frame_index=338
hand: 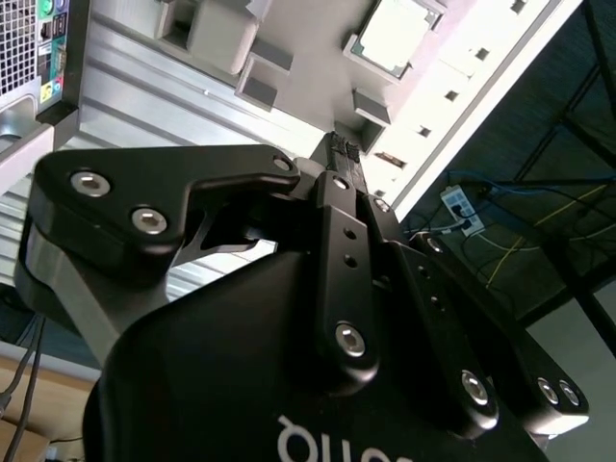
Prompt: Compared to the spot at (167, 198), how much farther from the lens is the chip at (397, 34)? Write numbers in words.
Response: Twenty-one centimetres.

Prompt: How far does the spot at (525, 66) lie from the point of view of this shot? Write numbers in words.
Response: Thirty-two centimetres.

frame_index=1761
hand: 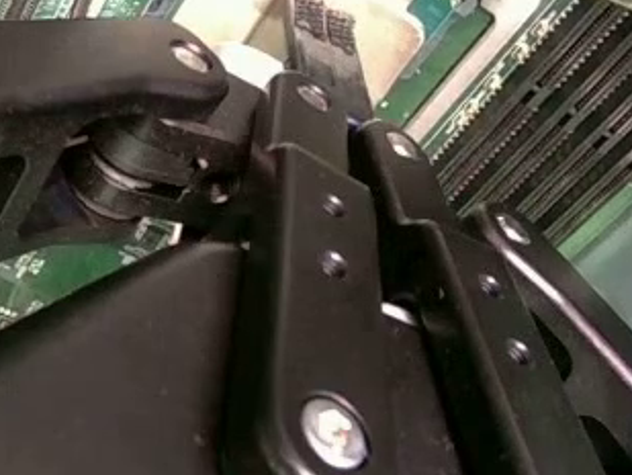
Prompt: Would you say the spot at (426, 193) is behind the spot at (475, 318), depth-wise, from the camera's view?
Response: Yep.

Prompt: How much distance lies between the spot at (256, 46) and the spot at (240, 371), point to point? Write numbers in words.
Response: Nine centimetres.

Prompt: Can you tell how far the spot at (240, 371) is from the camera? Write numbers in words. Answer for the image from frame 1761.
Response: Seven centimetres.

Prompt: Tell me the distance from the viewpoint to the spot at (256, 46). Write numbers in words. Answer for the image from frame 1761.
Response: Fifteen centimetres.

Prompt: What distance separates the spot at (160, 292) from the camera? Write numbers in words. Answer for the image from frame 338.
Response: Eight centimetres.

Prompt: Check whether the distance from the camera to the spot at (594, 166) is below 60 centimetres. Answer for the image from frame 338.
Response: Nope.

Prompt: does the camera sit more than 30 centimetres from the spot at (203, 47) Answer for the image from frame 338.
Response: Nope.

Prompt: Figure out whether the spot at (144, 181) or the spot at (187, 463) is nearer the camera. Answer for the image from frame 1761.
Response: The spot at (187, 463).

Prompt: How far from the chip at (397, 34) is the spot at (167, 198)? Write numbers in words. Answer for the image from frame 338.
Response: Twenty-seven centimetres.

